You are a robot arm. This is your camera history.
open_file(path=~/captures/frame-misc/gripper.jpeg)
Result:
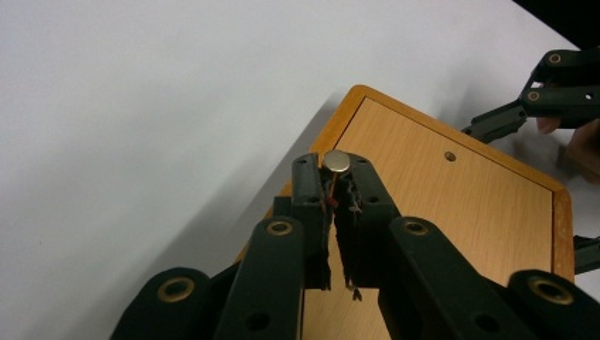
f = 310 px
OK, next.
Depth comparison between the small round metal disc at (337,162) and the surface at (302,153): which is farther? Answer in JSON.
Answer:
{"estimate": "surface at (302,153)"}
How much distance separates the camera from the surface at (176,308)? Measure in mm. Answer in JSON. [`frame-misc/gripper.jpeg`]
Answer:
{"estimate_mm": 51}
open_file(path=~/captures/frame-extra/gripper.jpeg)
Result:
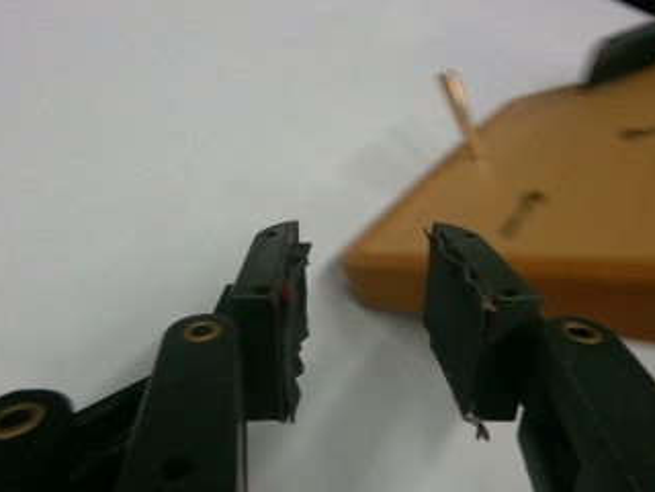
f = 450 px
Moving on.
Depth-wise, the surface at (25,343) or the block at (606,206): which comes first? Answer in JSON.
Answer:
{"estimate": "block at (606,206)"}
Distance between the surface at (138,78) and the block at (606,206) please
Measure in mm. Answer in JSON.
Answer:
{"estimate_mm": 221}
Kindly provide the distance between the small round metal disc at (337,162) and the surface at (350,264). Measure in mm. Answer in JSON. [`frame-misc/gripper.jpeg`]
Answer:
{"estimate_mm": 28}
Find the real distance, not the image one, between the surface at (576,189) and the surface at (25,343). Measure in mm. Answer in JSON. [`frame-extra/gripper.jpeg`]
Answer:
{"estimate_mm": 183}
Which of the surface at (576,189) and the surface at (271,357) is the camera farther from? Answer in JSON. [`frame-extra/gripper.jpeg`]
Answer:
{"estimate": "surface at (576,189)"}
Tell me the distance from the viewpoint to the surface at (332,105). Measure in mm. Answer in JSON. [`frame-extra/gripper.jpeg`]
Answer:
{"estimate_mm": 247}
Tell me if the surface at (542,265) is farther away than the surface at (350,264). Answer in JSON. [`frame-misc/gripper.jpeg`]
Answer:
{"estimate": true}
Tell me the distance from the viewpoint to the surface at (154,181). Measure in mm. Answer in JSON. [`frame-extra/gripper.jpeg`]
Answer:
{"estimate_mm": 193}
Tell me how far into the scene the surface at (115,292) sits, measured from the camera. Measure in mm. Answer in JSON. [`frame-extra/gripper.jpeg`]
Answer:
{"estimate_mm": 160}
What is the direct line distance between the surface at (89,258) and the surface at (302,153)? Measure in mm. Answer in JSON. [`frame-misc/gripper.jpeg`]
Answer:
{"estimate_mm": 99}
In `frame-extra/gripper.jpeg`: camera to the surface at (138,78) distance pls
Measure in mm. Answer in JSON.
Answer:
{"estimate_mm": 231}
